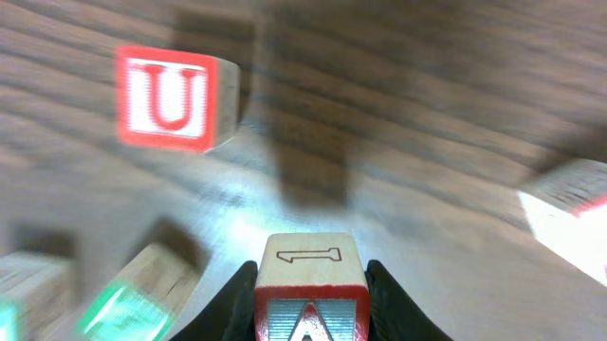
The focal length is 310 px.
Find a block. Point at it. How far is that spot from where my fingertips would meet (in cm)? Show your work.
Where the fingertips would meet: at (302, 279), depth ≈ 9.5 cm
Block: at (313, 301), depth ≈ 7.6 cm
Ahead = object depth - fingertip depth = 7.6 - 9.5 = -1.9 cm
Right of the fingertips ≈ 0.3 cm
Down from the fingertips ≈ -0.1 cm
Total distance = sqrt(ahead^2 + right^2 + down^2) = sqrt((-1.9)^2 + 0.3^2 + (-0.1)^2) = 1.9 cm
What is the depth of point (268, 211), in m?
0.138
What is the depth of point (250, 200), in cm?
13.7
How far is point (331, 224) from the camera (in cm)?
13.9
